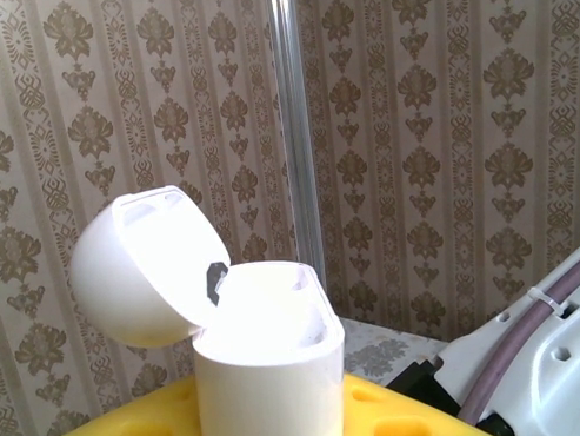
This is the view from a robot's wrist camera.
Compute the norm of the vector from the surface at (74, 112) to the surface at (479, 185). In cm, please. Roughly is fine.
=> 63
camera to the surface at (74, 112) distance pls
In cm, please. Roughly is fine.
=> 62
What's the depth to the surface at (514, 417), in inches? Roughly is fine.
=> 7
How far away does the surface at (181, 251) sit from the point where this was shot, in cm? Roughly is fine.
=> 7
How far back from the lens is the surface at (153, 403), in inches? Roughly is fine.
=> 3
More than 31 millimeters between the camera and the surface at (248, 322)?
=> yes
